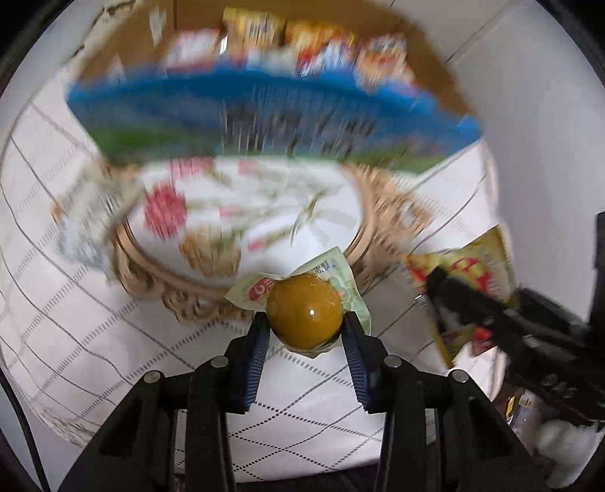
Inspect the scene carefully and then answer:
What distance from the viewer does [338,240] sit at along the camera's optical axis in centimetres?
23.5

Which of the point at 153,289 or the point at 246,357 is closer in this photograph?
the point at 246,357

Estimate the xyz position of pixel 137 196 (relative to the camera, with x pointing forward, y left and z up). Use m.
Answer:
(0.180, 0.170, 0.056)

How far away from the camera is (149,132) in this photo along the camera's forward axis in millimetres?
126

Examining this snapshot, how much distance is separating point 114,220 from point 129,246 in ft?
0.111

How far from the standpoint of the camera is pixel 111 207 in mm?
168

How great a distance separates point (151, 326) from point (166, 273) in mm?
57

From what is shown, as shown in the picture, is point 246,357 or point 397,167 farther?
point 397,167

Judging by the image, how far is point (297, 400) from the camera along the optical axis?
21.9 centimetres

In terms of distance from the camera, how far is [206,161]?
198 mm

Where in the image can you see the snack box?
(264,109)

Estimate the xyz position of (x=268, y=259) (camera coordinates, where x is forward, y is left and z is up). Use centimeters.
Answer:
(21.5, 3.6, -0.6)

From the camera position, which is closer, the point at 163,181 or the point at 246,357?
the point at 246,357

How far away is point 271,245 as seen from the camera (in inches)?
8.50

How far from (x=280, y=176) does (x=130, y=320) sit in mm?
214

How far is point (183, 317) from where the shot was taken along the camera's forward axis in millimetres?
195

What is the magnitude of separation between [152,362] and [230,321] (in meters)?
0.100

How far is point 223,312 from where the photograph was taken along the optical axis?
20.4 centimetres
